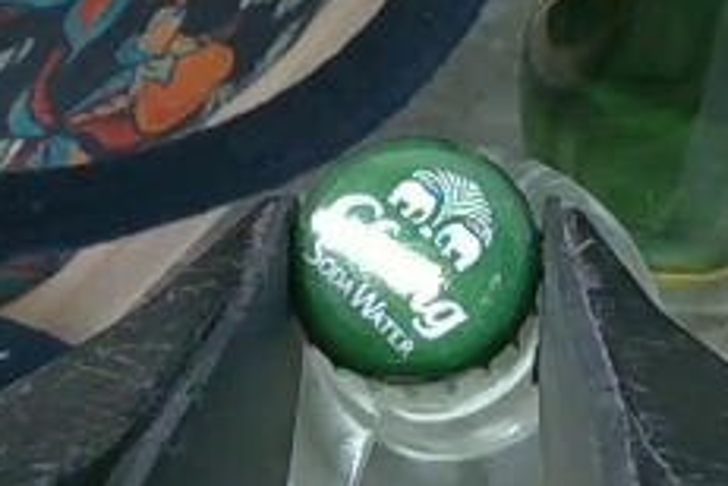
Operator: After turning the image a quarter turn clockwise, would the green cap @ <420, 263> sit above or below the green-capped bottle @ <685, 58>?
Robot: above
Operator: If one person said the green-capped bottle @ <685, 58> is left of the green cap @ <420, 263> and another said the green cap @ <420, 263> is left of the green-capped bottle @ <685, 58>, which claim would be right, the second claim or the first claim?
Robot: the second claim
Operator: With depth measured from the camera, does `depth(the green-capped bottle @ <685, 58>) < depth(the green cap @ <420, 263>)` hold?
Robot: no
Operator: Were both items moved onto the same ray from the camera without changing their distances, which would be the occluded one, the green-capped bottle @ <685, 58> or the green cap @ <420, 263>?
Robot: the green-capped bottle
